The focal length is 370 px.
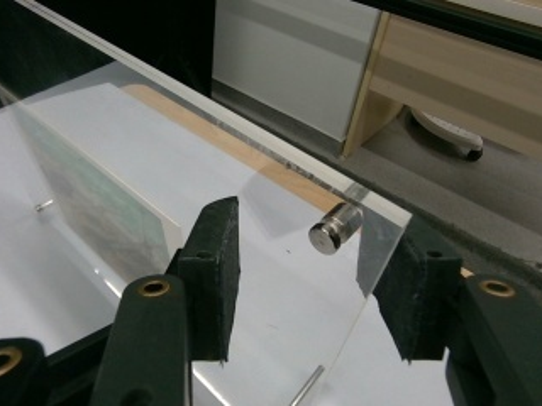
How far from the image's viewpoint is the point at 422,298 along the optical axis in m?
0.07

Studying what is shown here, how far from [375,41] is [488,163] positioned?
841 mm

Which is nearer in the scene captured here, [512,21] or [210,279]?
[210,279]

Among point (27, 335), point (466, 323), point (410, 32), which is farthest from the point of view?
point (410, 32)

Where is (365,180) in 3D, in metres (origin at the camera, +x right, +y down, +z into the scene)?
(0.381, -0.093, 1.494)

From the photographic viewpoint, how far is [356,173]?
151.8 centimetres

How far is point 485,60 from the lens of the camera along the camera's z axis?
43.38 inches

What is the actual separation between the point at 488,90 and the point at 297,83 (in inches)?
28.04

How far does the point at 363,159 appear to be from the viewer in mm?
1597

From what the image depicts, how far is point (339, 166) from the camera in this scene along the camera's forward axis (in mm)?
1540

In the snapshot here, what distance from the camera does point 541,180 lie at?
5.313ft

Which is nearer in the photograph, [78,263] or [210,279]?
[210,279]

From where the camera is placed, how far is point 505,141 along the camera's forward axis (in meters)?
1.17

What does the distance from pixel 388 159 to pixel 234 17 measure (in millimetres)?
907

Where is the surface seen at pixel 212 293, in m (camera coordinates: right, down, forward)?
(-0.011, 0.017, 0.069)

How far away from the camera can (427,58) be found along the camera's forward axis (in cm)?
120.4

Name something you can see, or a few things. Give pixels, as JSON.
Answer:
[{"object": "silver standoff", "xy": [334, 229]}]

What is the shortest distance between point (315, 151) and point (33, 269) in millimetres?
1357
